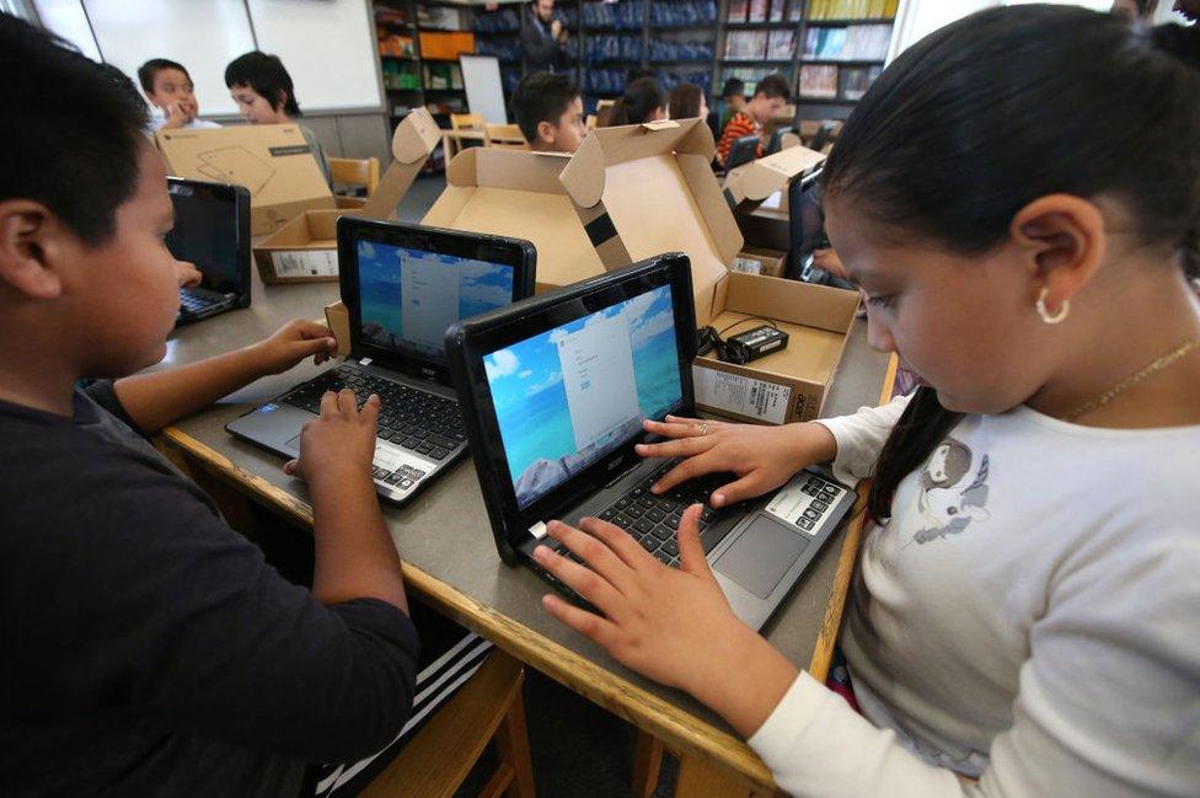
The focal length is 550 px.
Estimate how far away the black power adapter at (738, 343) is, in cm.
109.0
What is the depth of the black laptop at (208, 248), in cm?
137.8
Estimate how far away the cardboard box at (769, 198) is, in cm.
152.2
